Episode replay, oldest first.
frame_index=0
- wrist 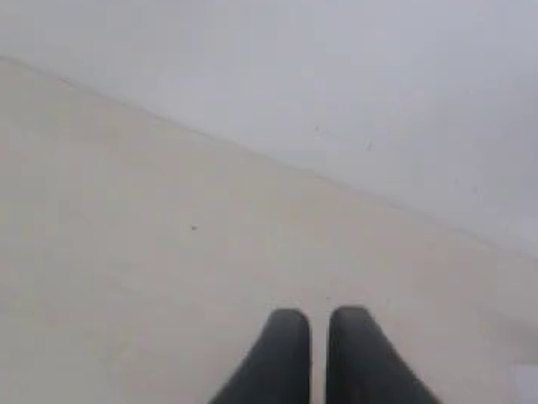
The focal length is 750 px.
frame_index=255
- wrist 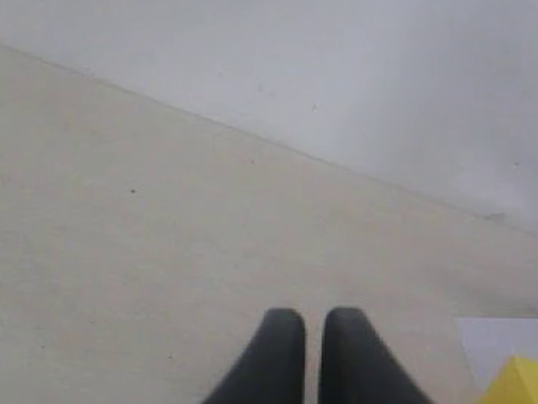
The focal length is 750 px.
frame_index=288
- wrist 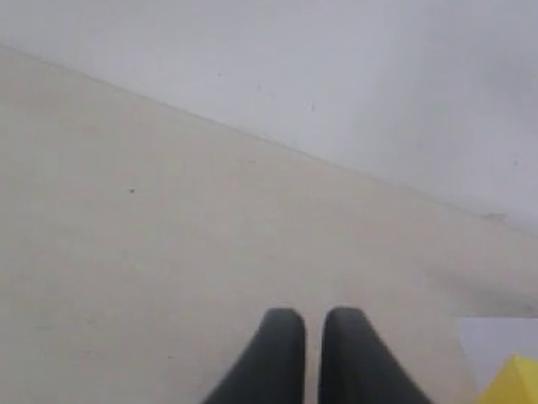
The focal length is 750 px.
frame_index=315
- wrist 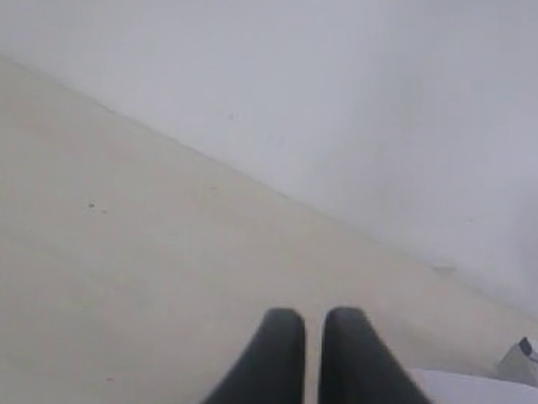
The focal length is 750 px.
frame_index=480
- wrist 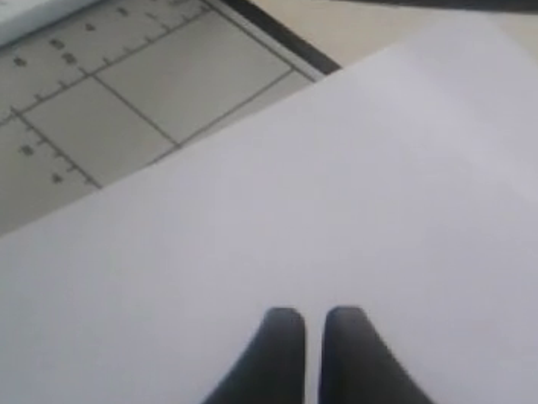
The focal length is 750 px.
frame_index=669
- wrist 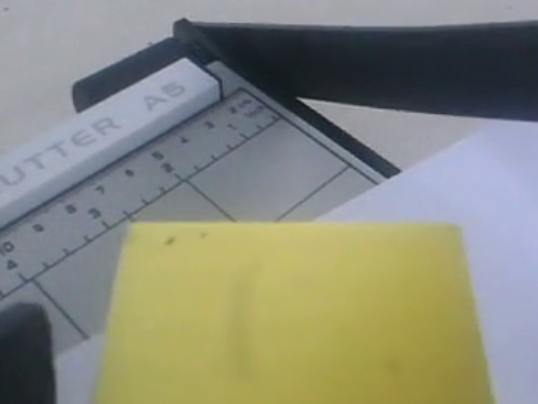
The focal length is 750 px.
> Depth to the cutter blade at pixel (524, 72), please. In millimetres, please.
169
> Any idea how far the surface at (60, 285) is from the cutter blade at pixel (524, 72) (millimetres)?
133
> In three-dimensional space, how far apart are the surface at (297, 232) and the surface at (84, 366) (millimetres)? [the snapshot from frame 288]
237
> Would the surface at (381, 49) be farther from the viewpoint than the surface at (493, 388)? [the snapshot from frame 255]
Yes.
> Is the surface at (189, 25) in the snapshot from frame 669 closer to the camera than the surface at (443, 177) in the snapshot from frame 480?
No.
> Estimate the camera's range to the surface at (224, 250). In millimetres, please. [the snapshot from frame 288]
523
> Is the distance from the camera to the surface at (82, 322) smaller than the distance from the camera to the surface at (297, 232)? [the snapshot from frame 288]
Yes.
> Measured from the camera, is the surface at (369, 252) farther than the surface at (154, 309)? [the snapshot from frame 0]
Yes.
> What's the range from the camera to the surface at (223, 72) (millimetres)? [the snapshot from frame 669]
268
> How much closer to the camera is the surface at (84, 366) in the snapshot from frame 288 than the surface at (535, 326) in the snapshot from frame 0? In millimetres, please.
237
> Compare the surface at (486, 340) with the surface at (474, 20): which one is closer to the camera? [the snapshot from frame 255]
surface at (486, 340)
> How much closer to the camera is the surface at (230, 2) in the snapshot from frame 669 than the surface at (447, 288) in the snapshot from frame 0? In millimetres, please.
257
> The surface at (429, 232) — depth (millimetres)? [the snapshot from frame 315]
755
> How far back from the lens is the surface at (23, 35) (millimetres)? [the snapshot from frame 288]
662
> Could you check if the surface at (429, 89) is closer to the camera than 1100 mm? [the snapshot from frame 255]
Yes.
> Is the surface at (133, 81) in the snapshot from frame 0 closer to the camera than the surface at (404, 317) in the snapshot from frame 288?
No.
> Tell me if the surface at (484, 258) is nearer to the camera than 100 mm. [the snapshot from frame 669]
No.
